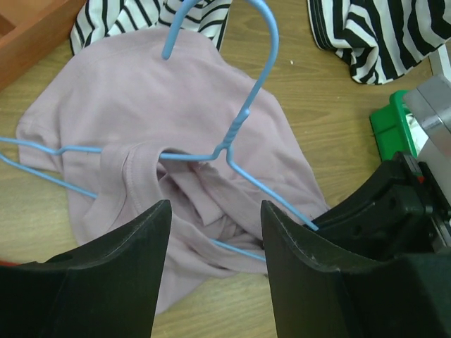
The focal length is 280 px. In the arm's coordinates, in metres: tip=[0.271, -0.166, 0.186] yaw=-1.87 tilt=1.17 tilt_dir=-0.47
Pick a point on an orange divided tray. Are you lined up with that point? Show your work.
Orange divided tray: at (35, 26)
Spot straight below the gripper: (164, 227)
Offset right in the image ≈ -0.137 m
Offset up in the image ≈ 0.177 m
Image right, in the arm's axes = (cos(yaw), sin(yaw)) = (cos(-1.87), sin(-1.87)) = (-0.295, -0.956)
Image up, in the arm's axes = (-sin(yaw), cos(yaw)) = (0.956, -0.295)
Move = offset right · image right + offset up · image up = -0.137 · (-0.295, -0.956) + 0.177 · (0.956, -0.295) = (0.210, 0.079) m
Target = tip + move = (0.271, -0.166) + (0.210, 0.079) = (0.481, -0.087) m
Distance to move = √(0.210² + 0.079²) = 0.224 m
Lined up (within 0.02 m)? 0.224 ≥ 0.02, so no
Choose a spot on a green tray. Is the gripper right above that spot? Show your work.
Green tray: at (389, 121)
Spot straight below the gripper: (164, 227)
Offset right in the image ≈ 0.325 m
Offset up in the image ≈ 0.165 m
Image right, in the arm's axes = (cos(yaw), sin(yaw)) = (cos(-1.87), sin(-1.87)) = (-0.295, -0.956)
Image up, in the arm's axes = (-sin(yaw), cos(yaw)) = (0.956, -0.295)
Move = offset right · image right + offset up · image up = 0.325 · (-0.295, -0.956) + 0.165 · (0.956, -0.295) = (0.062, -0.359) m
Target = tip + move = (0.271, -0.166) + (0.062, -0.359) = (0.333, -0.525) m
Distance to move = √(0.062² + (-0.359)²) = 0.364 m
Lined up (within 0.02 m)? 0.364 ≥ 0.02, so no
